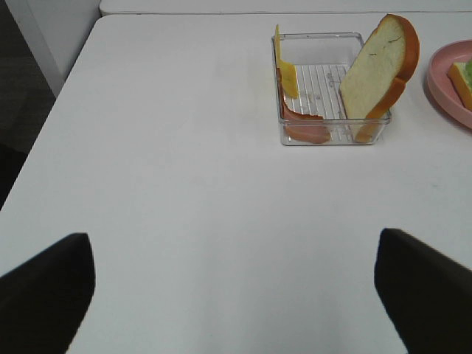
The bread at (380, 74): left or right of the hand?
right
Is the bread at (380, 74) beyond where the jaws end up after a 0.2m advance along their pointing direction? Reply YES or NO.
YES
